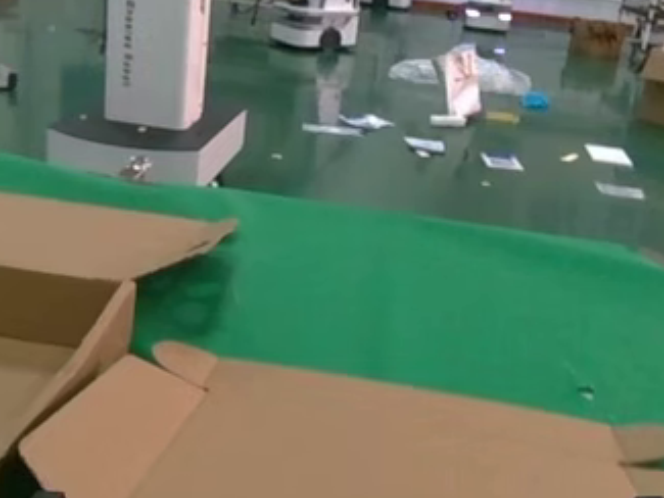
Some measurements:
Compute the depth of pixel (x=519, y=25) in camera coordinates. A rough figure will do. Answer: Around 21 feet.
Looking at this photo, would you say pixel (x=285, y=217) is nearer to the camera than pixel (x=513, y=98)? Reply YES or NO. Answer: YES.
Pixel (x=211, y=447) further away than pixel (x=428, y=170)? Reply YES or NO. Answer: NO.
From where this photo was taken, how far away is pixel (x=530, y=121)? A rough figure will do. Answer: The camera is 14 feet from pixel (x=530, y=121).
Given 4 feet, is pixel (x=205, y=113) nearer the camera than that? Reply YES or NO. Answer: NO.
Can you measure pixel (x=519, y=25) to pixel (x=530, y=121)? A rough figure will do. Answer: It's about 9 feet.
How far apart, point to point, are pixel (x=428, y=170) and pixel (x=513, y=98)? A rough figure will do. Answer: About 5 feet.
